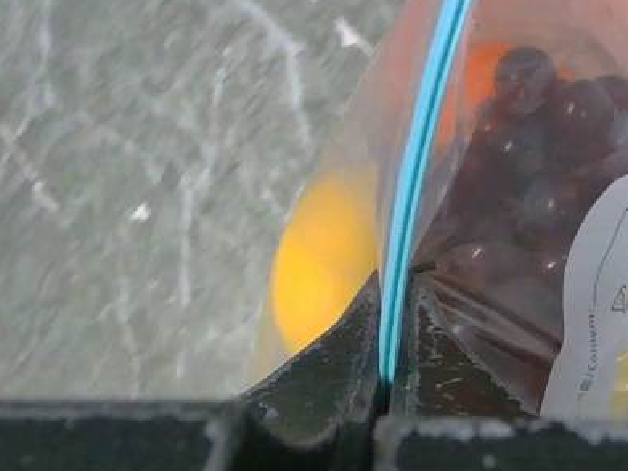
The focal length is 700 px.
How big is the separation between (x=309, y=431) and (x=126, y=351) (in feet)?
1.38

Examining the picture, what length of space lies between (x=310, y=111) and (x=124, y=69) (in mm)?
142

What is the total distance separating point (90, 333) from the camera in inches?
19.00

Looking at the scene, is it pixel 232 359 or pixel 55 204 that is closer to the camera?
pixel 232 359

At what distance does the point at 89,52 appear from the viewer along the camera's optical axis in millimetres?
509

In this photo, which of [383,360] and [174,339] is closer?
[383,360]

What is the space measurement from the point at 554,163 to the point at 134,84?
379 millimetres

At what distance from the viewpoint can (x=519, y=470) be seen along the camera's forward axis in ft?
0.10

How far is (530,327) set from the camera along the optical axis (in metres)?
0.17

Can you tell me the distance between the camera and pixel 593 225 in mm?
169

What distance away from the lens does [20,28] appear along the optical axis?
1.754 ft

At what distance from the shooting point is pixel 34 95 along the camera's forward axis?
1.714ft

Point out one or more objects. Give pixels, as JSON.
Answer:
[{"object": "blue-teal zipper", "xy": [436, 86]}, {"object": "yellow fruit", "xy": [323, 256]}]

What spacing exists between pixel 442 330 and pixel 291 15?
1.257 feet

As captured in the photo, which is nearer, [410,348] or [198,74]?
[410,348]

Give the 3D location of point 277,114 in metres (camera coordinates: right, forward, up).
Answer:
(-0.022, 0.449, 0.077)

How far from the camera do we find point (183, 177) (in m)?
0.47

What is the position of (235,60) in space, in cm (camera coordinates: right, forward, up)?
(-5.0, 46.5, 11.5)
